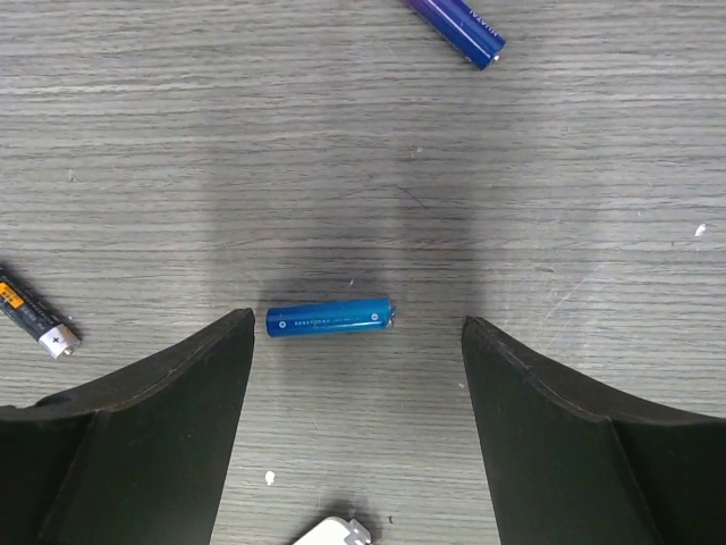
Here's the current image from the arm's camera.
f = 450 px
[request] Compute the depth of the blue battery seen at (366, 315) in camera coordinates. Measure in centimeters. Just the number.
[reply] 14.5
[request] In the direction the gripper is pointing, how far off is the dark battery seen at (20, 305) (centimeters)? Just the number.
[reply] 0.7
[request] So is the dark battery seen at (20, 305) left of the fingers, or right of them?
[reply] left
[request] To get my fingers lined up with the blue battery seen at (366, 315), which way and how far do I move sideways (centimeters)?
[reply] right: 0.4
